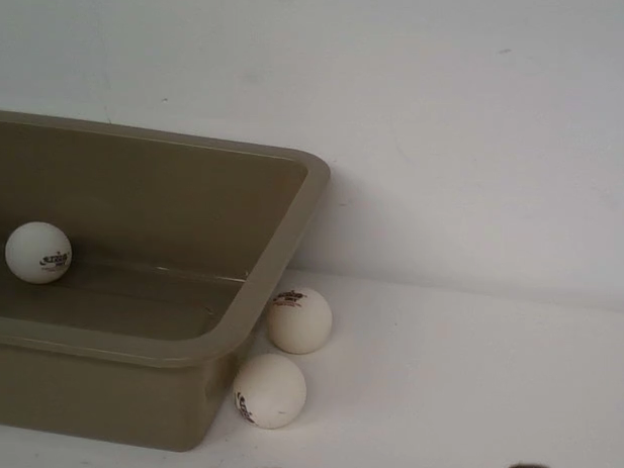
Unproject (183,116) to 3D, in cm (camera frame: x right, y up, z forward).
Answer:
(-8.6, 7.8, 63.1)

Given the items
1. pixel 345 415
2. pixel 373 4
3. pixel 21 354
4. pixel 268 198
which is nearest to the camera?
pixel 21 354

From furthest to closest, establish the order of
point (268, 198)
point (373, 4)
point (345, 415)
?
1. point (268, 198)
2. point (373, 4)
3. point (345, 415)

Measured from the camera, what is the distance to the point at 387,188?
24.47 inches

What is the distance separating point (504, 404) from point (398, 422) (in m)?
0.065

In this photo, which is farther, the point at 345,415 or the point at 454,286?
the point at 454,286

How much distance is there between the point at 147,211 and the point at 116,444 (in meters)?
0.188

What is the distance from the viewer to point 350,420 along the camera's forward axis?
51.5 cm

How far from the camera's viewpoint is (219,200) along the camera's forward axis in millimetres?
618

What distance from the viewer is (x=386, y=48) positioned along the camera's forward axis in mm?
573

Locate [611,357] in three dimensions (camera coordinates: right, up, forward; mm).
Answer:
(189, -78, 565)

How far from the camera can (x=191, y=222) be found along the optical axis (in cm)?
63.3

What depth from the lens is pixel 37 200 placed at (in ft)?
2.134

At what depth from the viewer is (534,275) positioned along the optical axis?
2.063ft

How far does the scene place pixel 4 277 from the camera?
2.110 feet

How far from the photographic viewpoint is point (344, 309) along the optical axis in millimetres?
615

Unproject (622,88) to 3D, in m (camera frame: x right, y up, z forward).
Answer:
(0.187, 0.088, 0.549)

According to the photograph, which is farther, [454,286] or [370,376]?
[454,286]

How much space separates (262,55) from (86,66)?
0.122 metres

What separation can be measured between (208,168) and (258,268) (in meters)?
0.151

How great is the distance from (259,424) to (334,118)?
8.37 inches

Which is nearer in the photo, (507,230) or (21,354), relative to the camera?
(21,354)

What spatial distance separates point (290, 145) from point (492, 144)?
134 millimetres
